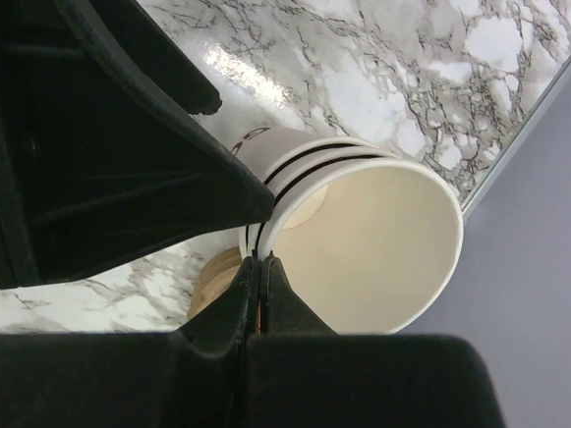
- Which one's further back, the spot at pixel column 467, row 220 or the spot at pixel column 367, row 359?
a: the spot at pixel column 367, row 359
b: the spot at pixel column 467, row 220
- b: the spot at pixel column 467, row 220
- Please report the distance between the lens and the spot at pixel column 567, row 365.
a: 459 millimeters
b: 283 millimeters
- b: 283 millimeters
- Please tell me the depth of the spot at pixel column 549, row 215 as seen from the camera.
a: 343 millimeters
b: 649 millimeters
- a: 343 millimeters
- Work out how far the spot at pixel column 534, row 202 is from the camera's viewpoint.
a: 34 millimeters
b: 358 millimeters
c: 164 millimeters
d: 75 millimeters
- b: 358 millimeters
